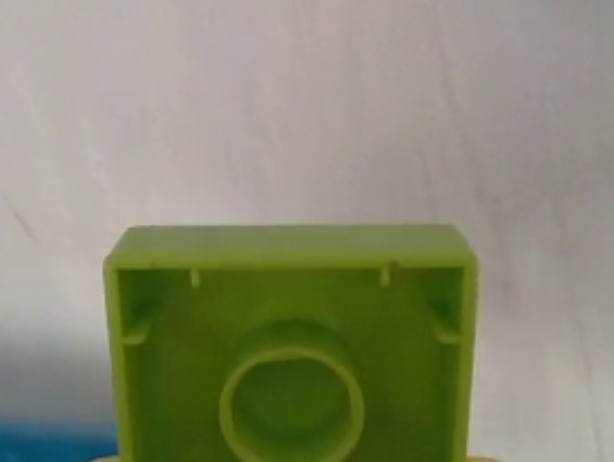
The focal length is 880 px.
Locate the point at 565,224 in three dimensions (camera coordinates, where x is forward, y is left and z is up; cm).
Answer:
(16.8, -4.9, 0.1)

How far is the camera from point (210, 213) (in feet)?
0.575

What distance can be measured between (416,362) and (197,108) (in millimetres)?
108

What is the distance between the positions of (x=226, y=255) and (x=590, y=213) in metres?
0.111

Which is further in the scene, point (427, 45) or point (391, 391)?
point (427, 45)

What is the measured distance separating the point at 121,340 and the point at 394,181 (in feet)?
0.342

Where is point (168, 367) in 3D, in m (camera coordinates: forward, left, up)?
(0.078, 0.012, -0.012)

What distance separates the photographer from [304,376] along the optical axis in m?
0.078

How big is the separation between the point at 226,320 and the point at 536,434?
0.111 m

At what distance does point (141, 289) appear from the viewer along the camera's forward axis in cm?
7.6

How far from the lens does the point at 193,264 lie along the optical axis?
0.244 ft

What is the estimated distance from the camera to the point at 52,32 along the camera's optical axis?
0.177 m

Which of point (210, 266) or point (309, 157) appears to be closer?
point (210, 266)

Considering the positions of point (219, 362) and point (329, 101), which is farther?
point (329, 101)

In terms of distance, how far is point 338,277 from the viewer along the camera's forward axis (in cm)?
7.7

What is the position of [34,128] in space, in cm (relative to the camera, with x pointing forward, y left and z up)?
(17.8, 5.6, 2.1)

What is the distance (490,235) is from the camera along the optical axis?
17.0cm

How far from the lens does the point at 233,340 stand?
0.078m

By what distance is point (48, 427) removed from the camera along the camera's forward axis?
18.2 cm
